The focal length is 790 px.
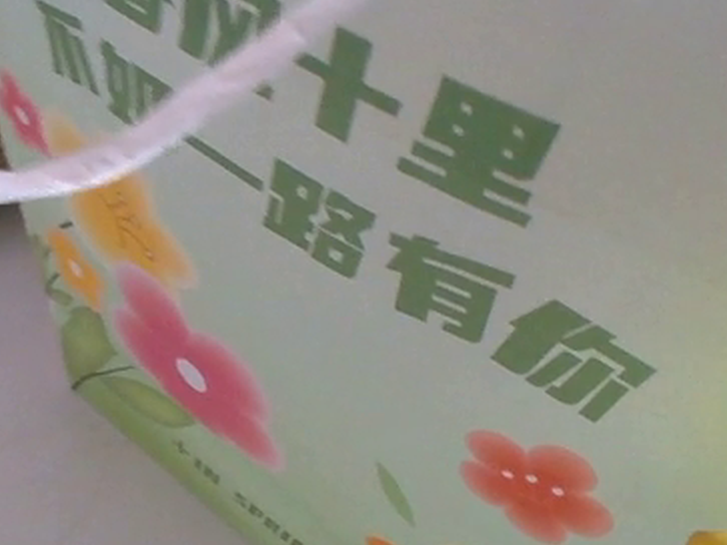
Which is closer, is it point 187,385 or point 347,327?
point 347,327

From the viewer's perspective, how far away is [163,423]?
264mm

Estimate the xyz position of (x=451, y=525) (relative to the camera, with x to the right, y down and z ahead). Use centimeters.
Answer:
(1.9, 5.6, 17.6)

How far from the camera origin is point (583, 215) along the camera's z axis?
0.11 metres

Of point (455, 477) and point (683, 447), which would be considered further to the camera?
point (455, 477)

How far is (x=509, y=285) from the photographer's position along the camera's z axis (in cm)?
12.1

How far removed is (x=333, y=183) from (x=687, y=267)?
5.4cm

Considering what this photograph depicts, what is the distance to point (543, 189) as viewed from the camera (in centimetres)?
10.7

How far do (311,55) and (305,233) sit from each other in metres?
0.04

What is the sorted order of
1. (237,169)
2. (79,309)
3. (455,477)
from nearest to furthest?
(237,169) → (455,477) → (79,309)

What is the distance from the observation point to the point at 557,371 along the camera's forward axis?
12.7cm

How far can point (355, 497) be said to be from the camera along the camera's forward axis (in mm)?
198

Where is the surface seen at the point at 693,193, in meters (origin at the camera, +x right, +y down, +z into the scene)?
(0.038, -0.009, 0.096)

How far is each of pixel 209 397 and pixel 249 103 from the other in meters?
0.12

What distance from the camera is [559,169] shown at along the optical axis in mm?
104

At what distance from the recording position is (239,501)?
0.26 m

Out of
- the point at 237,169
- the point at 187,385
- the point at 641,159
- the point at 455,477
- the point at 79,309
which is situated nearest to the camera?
the point at 641,159

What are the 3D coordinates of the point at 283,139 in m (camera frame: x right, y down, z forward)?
(-0.013, -0.022, 0.130)

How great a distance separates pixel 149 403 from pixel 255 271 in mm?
121

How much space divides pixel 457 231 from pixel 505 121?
22 mm

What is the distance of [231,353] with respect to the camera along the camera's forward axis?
0.19 metres

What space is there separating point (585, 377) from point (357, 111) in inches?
2.10

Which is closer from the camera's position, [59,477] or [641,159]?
[641,159]
